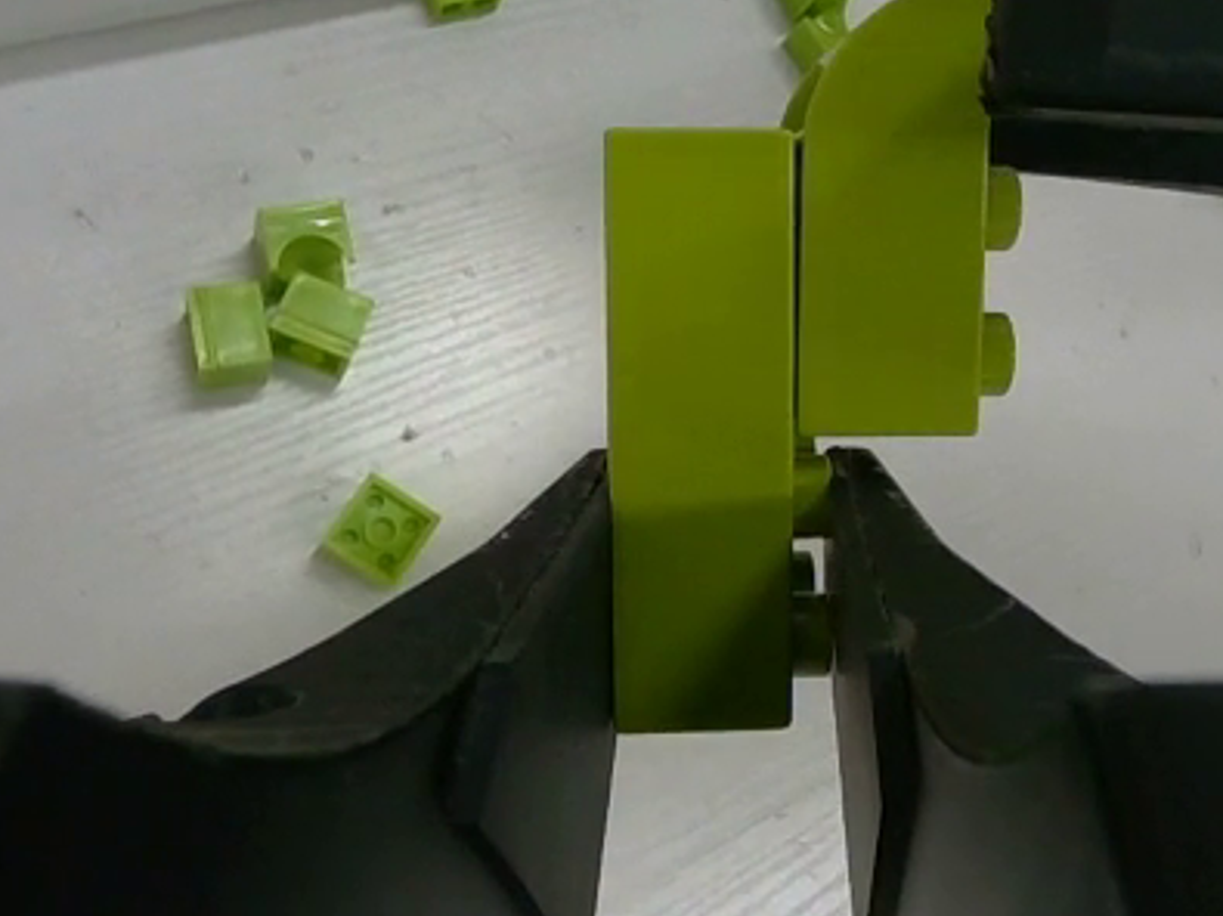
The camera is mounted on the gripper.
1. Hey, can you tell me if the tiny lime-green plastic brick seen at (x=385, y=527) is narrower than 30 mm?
Yes.
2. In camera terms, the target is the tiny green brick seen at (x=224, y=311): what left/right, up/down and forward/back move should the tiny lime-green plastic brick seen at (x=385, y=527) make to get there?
Left 28 mm / up 40 mm / back 5 mm.
